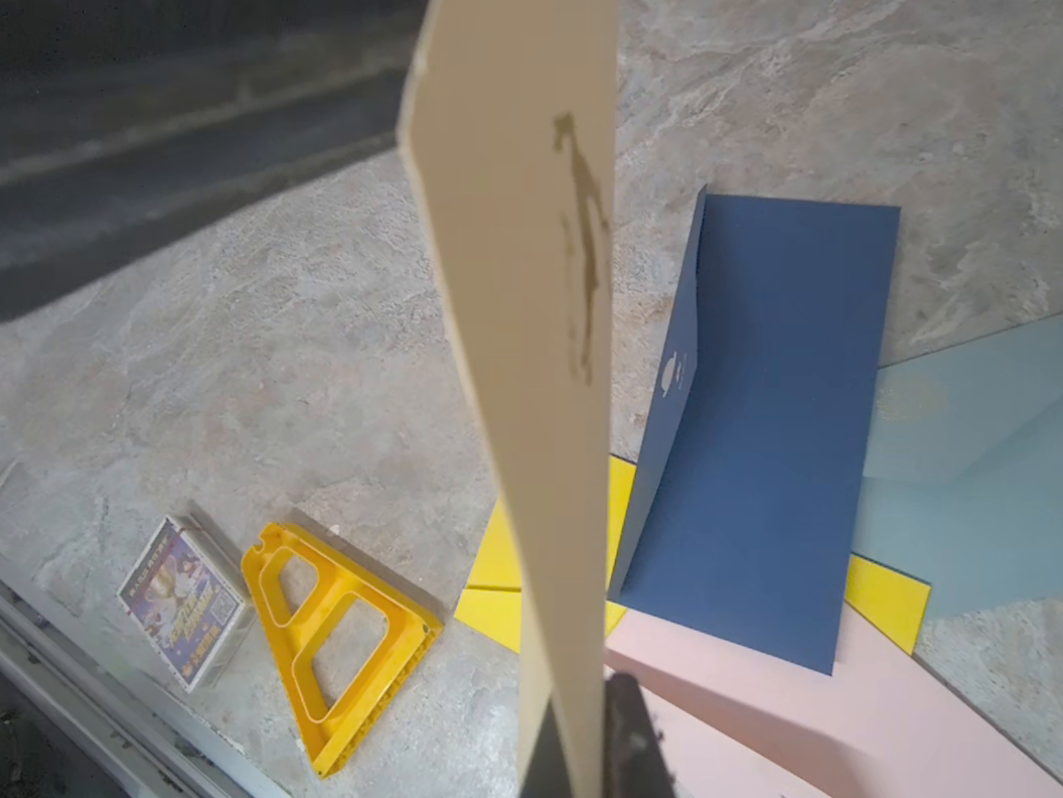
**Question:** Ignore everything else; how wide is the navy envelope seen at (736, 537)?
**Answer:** Roughly 113 mm.

